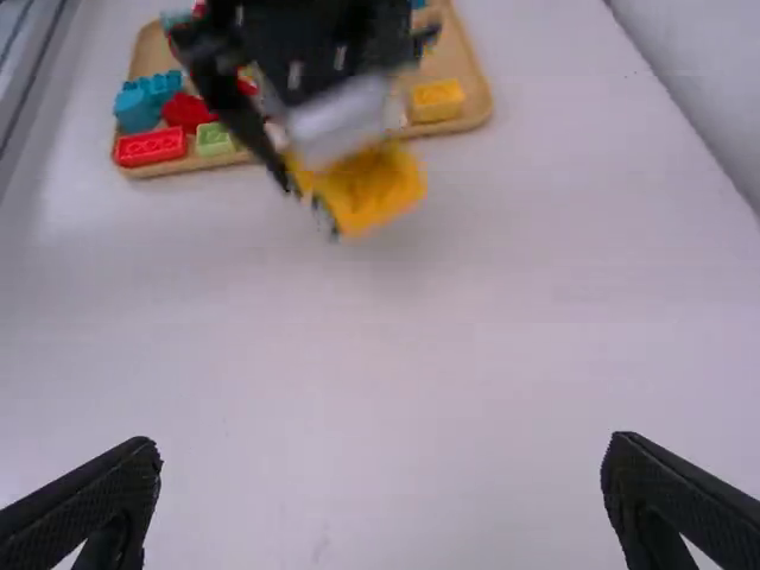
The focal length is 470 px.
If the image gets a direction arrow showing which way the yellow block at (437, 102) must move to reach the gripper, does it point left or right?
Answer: left
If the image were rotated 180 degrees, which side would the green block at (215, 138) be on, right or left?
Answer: right
